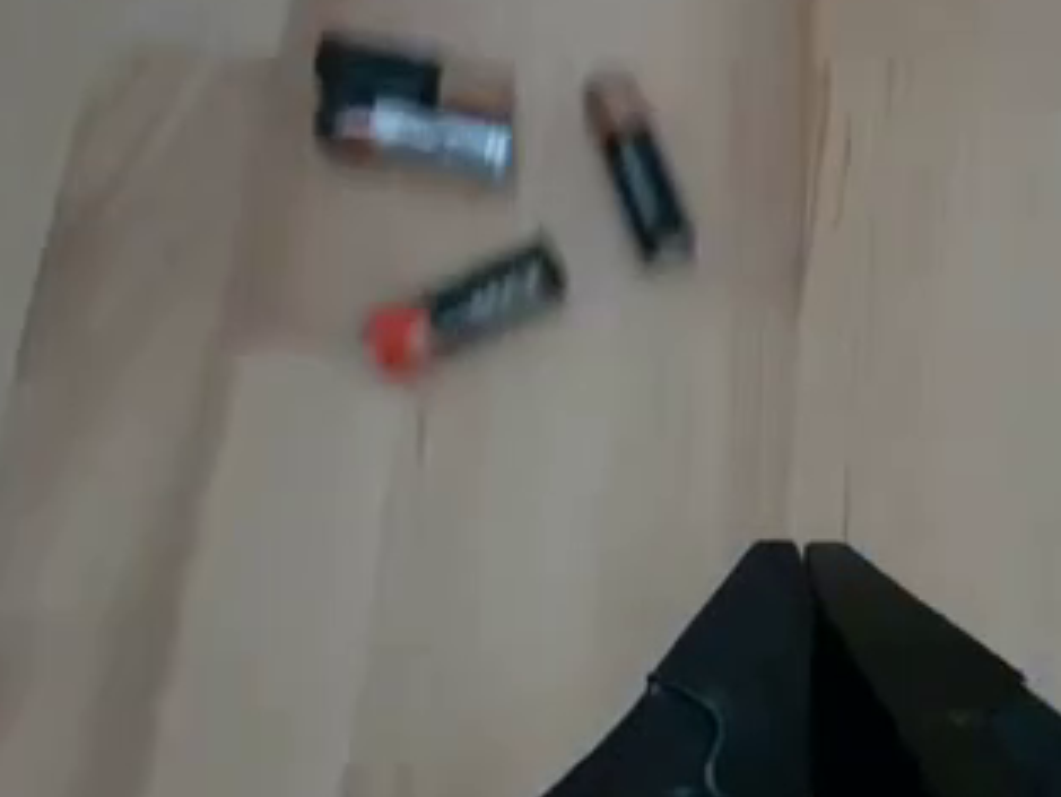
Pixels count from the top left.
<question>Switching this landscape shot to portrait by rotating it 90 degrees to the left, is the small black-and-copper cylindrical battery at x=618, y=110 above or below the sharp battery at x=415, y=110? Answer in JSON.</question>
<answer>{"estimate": "above"}</answer>
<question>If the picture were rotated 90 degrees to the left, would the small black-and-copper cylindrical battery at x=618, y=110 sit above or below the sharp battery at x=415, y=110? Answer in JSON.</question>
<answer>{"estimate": "above"}</answer>
